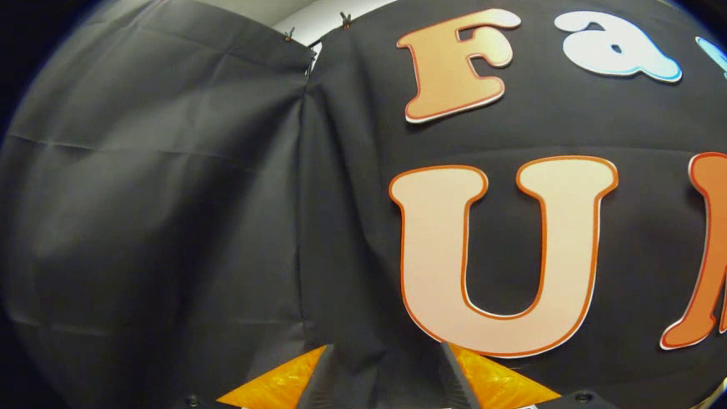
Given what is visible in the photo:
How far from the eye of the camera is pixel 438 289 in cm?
35.8

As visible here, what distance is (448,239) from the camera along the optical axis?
366mm

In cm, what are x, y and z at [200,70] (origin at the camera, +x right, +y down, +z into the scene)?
(-42.3, -40.0, 50.9)

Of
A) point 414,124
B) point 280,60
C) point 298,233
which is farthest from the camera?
point 280,60

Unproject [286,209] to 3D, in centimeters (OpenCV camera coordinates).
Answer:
(-18.2, 1.0, 61.0)

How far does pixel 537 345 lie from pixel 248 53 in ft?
3.278

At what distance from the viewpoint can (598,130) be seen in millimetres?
226

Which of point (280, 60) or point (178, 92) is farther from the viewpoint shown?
point (280, 60)

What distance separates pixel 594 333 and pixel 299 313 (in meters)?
0.563

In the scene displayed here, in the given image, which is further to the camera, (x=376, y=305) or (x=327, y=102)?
(x=327, y=102)

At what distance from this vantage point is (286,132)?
0.671m

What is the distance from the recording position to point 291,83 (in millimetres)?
722

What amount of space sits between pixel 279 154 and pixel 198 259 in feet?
1.121

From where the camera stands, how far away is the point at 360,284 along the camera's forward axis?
49.3 centimetres

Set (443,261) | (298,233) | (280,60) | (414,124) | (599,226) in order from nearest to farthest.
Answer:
(599,226) → (443,261) → (414,124) → (298,233) → (280,60)

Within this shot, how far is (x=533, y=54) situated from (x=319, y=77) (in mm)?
603

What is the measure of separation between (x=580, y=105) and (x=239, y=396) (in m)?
0.451

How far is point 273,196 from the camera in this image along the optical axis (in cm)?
59.7

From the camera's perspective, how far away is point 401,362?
373 mm

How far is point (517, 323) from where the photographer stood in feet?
0.877

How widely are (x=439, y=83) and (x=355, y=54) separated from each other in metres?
0.350

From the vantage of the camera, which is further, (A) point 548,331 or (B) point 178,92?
(B) point 178,92

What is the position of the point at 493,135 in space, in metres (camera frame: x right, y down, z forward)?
(0.182, -0.116, 0.336)
